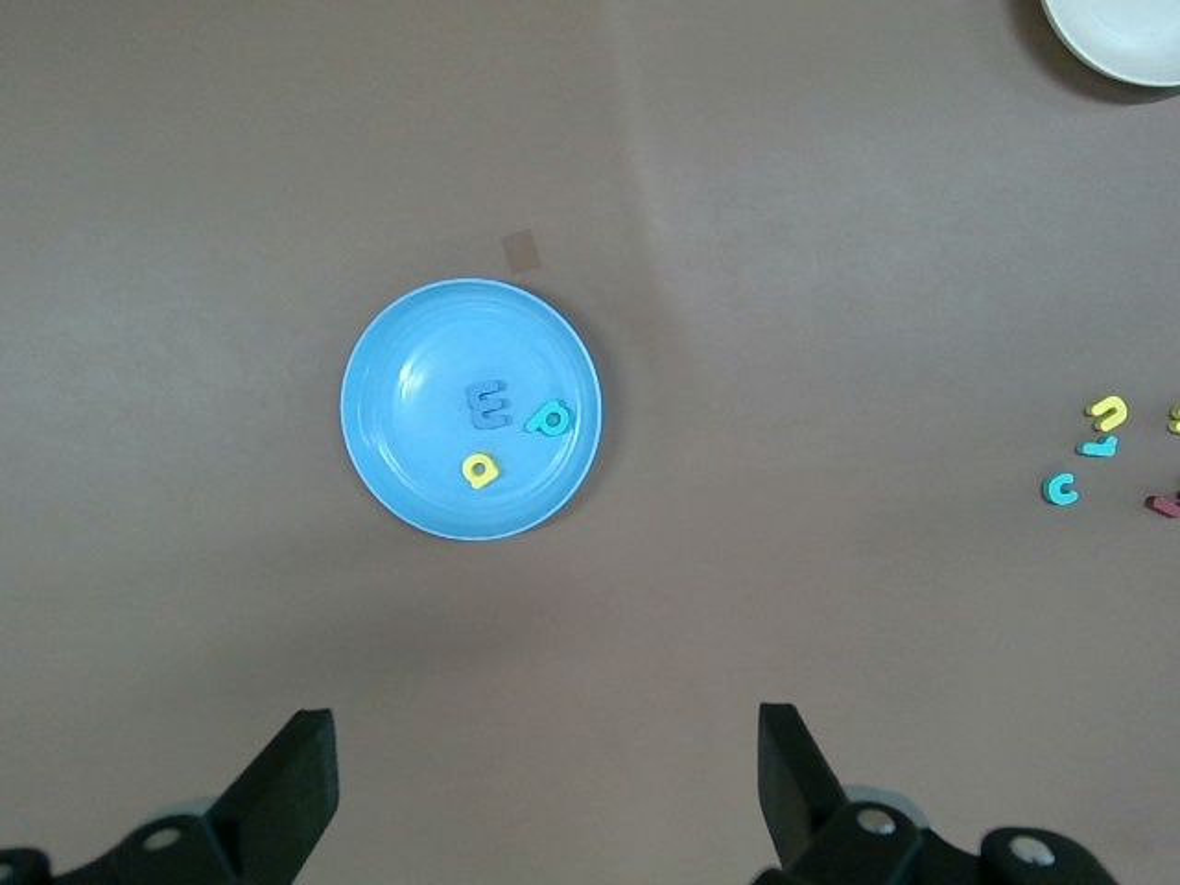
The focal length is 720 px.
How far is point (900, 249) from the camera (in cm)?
54.6
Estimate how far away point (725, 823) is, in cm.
60.2
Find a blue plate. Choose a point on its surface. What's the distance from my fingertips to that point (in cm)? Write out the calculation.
Where the fingertips would meet: pixel (550, 720), depth ≈ 16.4 cm
Blue plate: pixel (472, 395), depth ≈ 55.7 cm
Forward = object depth − fingertip depth = 55.7 − 16.4 = 39.3 cm
Right of the fingertips ≈ -8.5 cm
Down from the fingertips ≈ -10.5 cm
Straight-line distance = √(forward² + right² + down²) = √(39.3² + (-8.5)² + (-10.5)²) = 41.6 cm
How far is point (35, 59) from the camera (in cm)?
53.8
